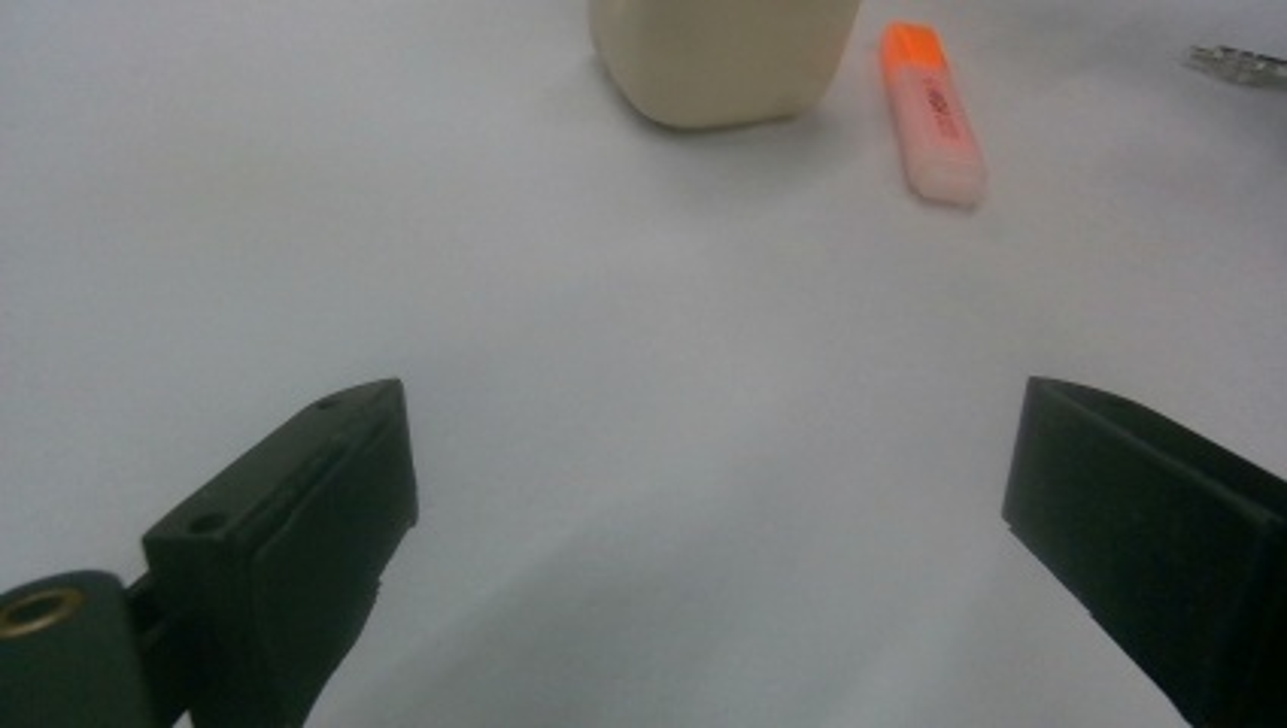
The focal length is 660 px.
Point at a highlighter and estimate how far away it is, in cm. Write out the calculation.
Location: (930, 116)
Edge pixels: (892, 124), (960, 108)
Apparent size = sqrt((960 - 892)^2 + (124 - 108)^2) = 70 px
True size ≈ 2.5 cm
Depth = focal length * true size / apparent size = 660 * 2.5 / 70 = 23.6 cm
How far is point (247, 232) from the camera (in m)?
0.189
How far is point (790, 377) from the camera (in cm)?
17.4
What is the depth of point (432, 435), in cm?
15.3
